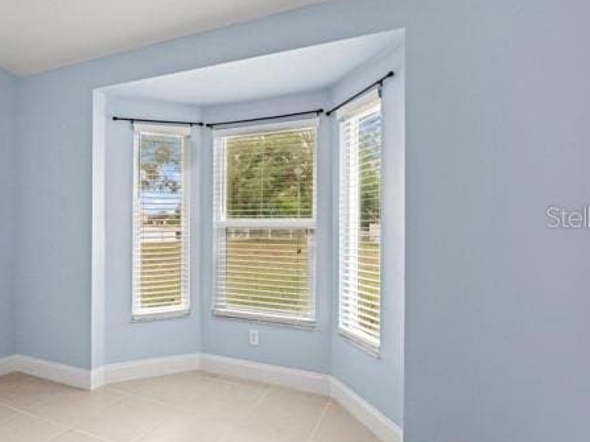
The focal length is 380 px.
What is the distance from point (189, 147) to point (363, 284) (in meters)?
1.85

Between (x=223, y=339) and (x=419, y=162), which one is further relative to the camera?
(x=223, y=339)

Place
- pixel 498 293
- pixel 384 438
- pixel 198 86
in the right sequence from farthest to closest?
pixel 198 86 > pixel 384 438 > pixel 498 293

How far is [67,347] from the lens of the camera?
2.91 meters

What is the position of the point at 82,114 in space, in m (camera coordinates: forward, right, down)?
(2.87, -1.67, -0.84)

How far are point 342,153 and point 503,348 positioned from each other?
1.55 meters

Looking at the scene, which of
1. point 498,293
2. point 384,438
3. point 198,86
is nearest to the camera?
point 498,293

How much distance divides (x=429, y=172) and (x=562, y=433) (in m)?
1.31

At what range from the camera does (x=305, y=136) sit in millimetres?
2962

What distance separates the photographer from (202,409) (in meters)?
2.56

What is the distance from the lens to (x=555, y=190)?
70.1 inches

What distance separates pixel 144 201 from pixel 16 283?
1.32m

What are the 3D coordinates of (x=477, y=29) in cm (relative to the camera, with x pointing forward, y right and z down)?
(187, 88, -93)

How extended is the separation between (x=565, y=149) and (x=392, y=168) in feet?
2.63

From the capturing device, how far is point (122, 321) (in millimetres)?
3009

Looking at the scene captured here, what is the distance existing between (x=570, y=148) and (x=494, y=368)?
3.51 ft

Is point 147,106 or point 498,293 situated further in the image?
point 147,106

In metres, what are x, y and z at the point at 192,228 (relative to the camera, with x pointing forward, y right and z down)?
(3.22, -0.89, 0.07)

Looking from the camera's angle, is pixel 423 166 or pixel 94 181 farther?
pixel 94 181

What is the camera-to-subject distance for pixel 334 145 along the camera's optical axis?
281 cm

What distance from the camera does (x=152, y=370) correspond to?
3.07m

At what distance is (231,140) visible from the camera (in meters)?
3.18

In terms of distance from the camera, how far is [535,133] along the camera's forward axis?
180 centimetres
